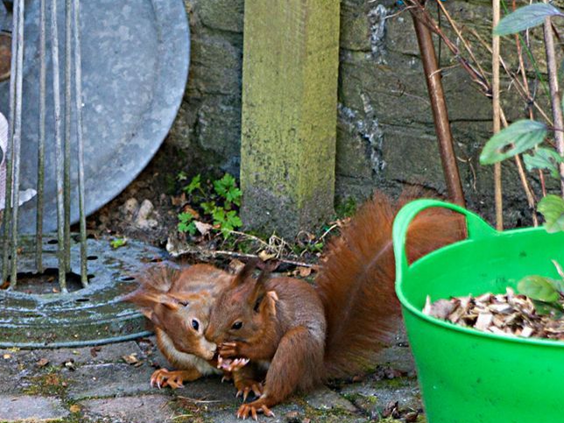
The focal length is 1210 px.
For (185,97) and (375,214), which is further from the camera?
(185,97)

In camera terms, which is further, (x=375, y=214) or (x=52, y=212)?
(x=52, y=212)

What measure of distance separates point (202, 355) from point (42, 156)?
957 millimetres

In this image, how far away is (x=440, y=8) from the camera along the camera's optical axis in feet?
12.4

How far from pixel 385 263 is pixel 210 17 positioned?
1.64 metres

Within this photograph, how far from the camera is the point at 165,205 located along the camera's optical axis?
4.60 m

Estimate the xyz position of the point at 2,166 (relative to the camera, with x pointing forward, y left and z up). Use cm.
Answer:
(414, 95, 15)

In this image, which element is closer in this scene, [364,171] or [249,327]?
[249,327]

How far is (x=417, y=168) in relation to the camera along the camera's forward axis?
4.13 m

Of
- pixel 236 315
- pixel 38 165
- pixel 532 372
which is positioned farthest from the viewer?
pixel 38 165

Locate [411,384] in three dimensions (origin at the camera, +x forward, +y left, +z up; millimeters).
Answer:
(3385, -363, -485)

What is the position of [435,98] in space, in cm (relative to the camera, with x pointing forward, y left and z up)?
(371, -47, 35)

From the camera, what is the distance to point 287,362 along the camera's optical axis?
3.17 metres

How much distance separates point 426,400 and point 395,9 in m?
2.05

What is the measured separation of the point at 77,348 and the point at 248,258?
0.79 meters

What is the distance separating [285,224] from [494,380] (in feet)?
7.39

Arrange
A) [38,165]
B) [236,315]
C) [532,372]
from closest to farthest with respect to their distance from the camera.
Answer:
[532,372] < [236,315] < [38,165]

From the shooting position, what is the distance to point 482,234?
2.53 meters

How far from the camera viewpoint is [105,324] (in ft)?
12.1

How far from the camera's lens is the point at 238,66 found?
446 centimetres

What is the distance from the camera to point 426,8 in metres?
3.84

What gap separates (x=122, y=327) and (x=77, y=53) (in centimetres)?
85

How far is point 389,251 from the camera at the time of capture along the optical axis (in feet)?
10.4
